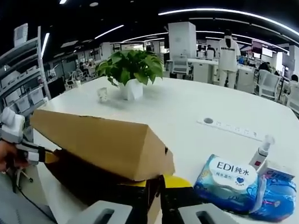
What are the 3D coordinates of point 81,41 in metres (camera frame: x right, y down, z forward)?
(-3.408, -3.523, 4.547)

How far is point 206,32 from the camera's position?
488.9cm

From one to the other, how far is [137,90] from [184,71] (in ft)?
9.03

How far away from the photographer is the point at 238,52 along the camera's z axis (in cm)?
182.8

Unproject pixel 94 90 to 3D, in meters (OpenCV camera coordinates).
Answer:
(-0.531, -0.213, 1.068)

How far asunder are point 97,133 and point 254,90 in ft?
10.69

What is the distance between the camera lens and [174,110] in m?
0.55

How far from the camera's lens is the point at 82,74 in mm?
5133

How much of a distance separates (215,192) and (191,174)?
95 millimetres

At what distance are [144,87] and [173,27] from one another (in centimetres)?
521.7

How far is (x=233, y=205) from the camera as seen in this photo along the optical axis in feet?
0.46

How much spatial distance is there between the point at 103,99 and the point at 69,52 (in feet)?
20.87

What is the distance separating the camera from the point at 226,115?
47.3 centimetres

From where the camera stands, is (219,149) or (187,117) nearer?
(219,149)

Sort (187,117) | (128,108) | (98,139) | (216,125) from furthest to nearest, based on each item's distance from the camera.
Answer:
(128,108) → (187,117) → (216,125) → (98,139)

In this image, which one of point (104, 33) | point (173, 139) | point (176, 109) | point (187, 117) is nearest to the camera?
point (173, 139)

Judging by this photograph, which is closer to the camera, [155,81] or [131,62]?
[131,62]

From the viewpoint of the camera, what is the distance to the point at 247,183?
13.6 cm

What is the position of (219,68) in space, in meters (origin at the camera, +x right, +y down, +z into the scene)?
(1.573, -1.038, 2.315)

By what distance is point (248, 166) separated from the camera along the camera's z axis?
16.8cm

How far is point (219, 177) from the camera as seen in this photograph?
0.569ft

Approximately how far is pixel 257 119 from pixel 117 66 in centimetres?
76.7

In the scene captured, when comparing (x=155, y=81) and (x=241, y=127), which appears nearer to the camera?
(x=241, y=127)
